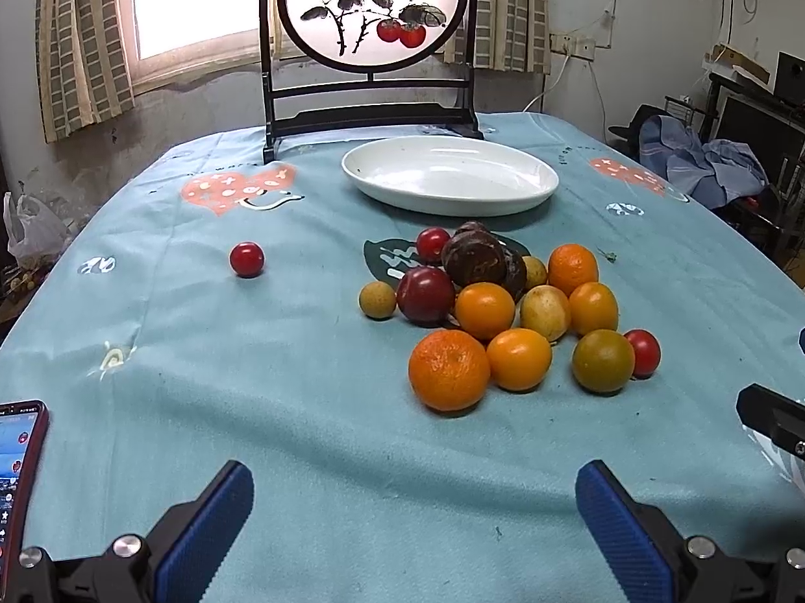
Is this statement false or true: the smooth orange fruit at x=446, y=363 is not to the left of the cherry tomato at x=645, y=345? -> false
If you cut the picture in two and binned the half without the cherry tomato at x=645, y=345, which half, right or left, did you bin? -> left
